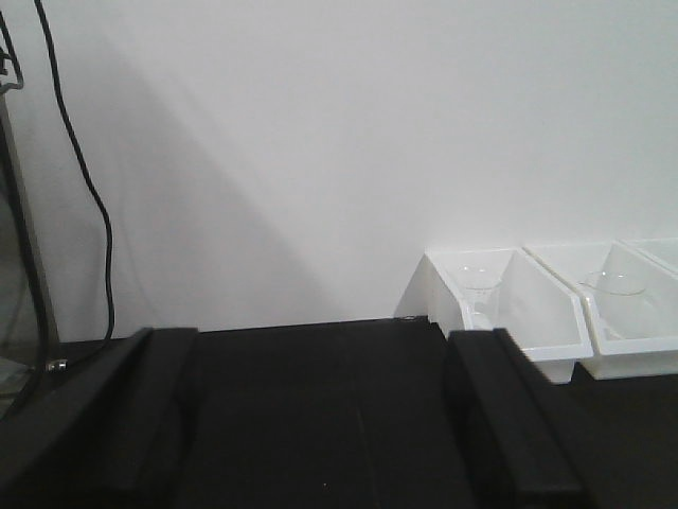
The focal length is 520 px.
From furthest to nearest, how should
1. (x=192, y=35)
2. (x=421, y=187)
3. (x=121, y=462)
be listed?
(x=421, y=187)
(x=192, y=35)
(x=121, y=462)

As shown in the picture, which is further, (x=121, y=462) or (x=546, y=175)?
(x=546, y=175)

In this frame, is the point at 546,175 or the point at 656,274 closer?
the point at 656,274

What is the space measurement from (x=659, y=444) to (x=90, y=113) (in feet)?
2.662

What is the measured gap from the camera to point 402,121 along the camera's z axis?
0.764m

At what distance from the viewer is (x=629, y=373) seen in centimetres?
68.4

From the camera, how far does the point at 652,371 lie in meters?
0.685

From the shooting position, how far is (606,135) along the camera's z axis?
0.795 meters

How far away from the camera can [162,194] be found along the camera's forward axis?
0.772 m

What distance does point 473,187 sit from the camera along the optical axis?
0.806 m

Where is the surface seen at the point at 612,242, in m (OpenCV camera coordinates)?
(0.460, 0.019, 0.849)

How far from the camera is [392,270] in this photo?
0.842m

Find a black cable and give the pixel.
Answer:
(99,200)

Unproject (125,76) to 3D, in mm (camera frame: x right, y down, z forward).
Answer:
(-275, -210, 717)

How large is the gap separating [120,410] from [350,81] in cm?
70.0

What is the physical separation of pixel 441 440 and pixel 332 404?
14.1 cm

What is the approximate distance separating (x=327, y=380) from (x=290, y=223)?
0.240 m

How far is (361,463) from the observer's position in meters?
0.566
